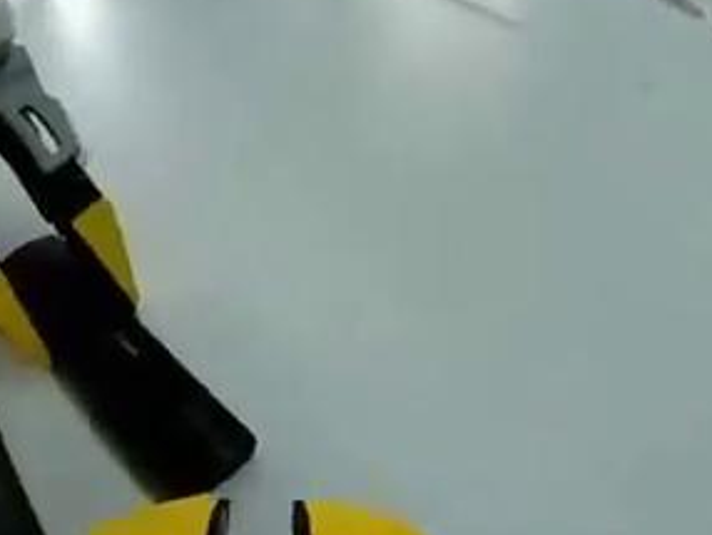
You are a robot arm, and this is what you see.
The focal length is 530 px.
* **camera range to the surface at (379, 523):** 9.4 centimeters
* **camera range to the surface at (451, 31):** 48.2 centimeters
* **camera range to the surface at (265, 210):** 27.4 centimeters
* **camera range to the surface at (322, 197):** 28.6 centimeters
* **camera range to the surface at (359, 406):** 20.5 centimeters
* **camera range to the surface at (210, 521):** 9.2 centimeters
